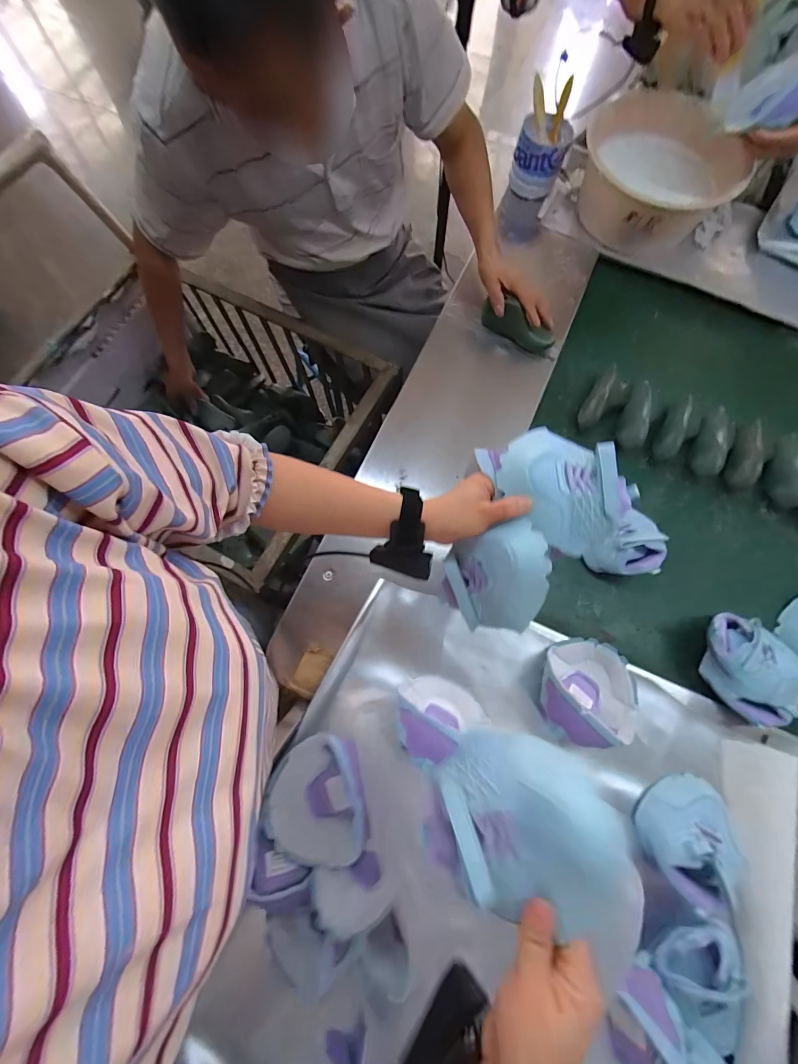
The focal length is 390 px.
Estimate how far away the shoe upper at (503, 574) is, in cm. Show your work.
Edges: (520, 517), (520, 632)
Physical size ≈ 12.6 cm
Apparent size = 632 − 517 = 115 px
Distance = focal length × physical size / apparent size = 390 × 12.6 / 115 = 42.7 cm
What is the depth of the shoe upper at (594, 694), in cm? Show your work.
Edges: (588, 640), (588, 748)
Physical size ≈ 15.3 cm
Apparent size = 748 − 640 = 108 px
Distance = focal length × physical size / apparent size = 390 × 15.3 / 108 = 55.2 cm
